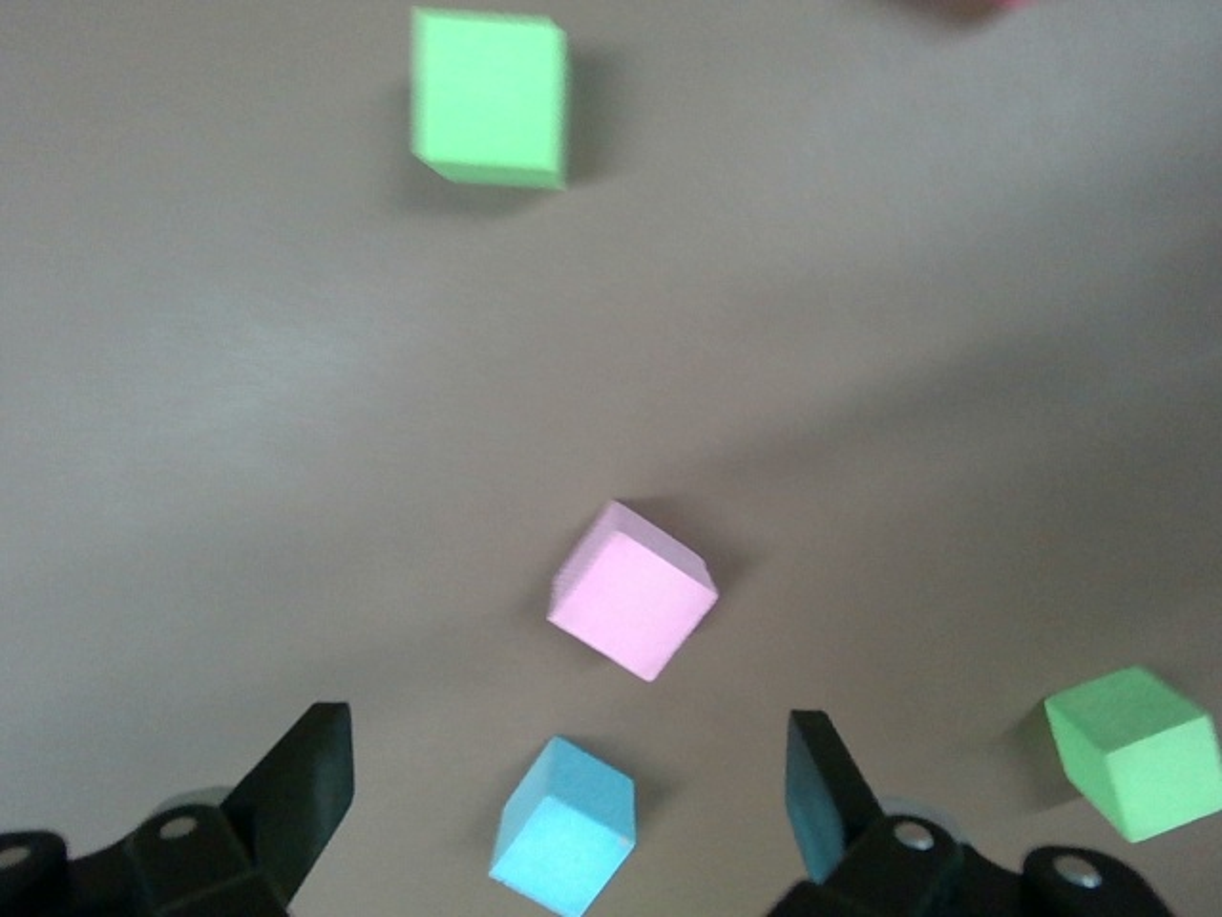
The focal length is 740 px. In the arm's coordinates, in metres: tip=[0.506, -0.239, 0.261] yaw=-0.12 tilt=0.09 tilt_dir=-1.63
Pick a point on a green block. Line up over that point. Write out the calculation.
Green block: pixel (1135, 744)
Where the gripper would land: (596, 493)
Gap right in the image ~ 0.292 m
Gap up in the image ~ -0.135 m
Image right, in the arm's axes = (cos(yaw), sin(yaw)) = (cos(-0.12), sin(-0.12)) = (0.993, -0.120)
Image up, in the arm's axes = (-sin(yaw), cos(yaw)) = (0.120, 0.993)
Move = gap right * image right + gap up * image up = 0.292 * (0.993, -0.120) + (-0.135) * (0.120, 0.993) = (0.274, -0.169) m
Target = tip + move = (0.506, -0.239) + (0.274, -0.169) = (0.780, -0.408) m
Distance to move = sqrt(0.274**2 + (-0.169)**2) = 0.322 m
Lined up before moving (within 0.02 m)? 0.322 >= 0.02, so no
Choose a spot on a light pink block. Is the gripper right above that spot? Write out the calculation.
Light pink block: pixel (634, 591)
Where the gripper would land: (596, 493)
Gap right in the image ~ 0.020 m
Gap up in the image ~ -0.038 m
Image right, in the arm's axes = (cos(yaw), sin(yaw)) = (cos(-0.12), sin(-0.12)) = (0.993, -0.120)
Image up, in the arm's axes = (-sin(yaw), cos(yaw)) = (0.120, 0.993)
Move = gap right * image right + gap up * image up = 0.020 * (0.993, -0.120) + (-0.038) * (0.120, 0.993) = (0.015, -0.040) m
Target = tip + move = (0.506, -0.239) + (0.015, -0.040) = (0.521, -0.279) m
Distance to move = sqrt(0.015**2 + (-0.040)**2) = 0.043 m
Lined up (within 0.02 m)? 0.043 >= 0.02, so no
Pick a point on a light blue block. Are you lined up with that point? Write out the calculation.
Light blue block: pixel (566, 835)
Where the gripper would land: (596, 493)
Gap right in the image ~ -0.020 m
Gap up in the image ~ -0.181 m
Image right, in the arm's axes = (cos(yaw), sin(yaw)) = (cos(-0.12), sin(-0.12)) = (0.993, -0.120)
Image up, in the arm's axes = (-sin(yaw), cos(yaw)) = (0.120, 0.993)
Move = gap right * image right + gap up * image up = -0.020 * (0.993, -0.120) + (-0.181) * (0.120, 0.993) = (-0.042, -0.177) m
Target = tip + move = (0.506, -0.239) + (-0.042, -0.177) = (0.464, -0.416) m
Distance to move = sqrt((-0.042)**2 + (-0.177)**2) = 0.182 m
Lined up (within 0.02 m)? 0.182 >= 0.02, so no
